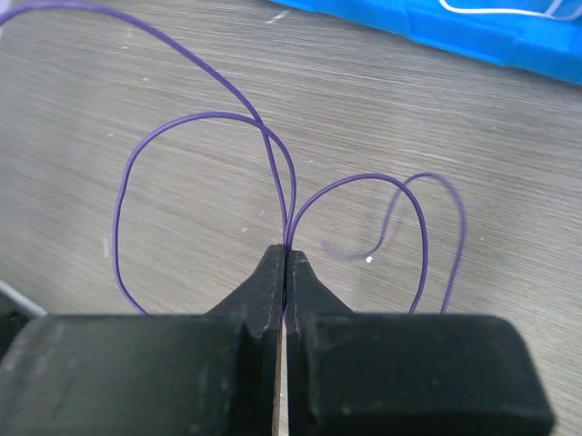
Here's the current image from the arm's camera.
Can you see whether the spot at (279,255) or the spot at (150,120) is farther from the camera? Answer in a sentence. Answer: Of the spot at (279,255) and the spot at (150,120), the one with the larger depth is the spot at (150,120).
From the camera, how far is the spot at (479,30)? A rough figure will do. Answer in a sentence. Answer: The distance from the camera to the spot at (479,30) is 22 centimeters.
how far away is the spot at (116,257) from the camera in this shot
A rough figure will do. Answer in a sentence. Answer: Measured from the camera, the spot at (116,257) is 37 centimeters away.
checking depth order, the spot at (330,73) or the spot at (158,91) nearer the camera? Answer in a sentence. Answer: The spot at (330,73) and the spot at (158,91) differ in depth, and the closer of them is the spot at (330,73).
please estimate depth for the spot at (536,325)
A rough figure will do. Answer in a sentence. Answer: The distance from the camera to the spot at (536,325) is 24 centimeters.
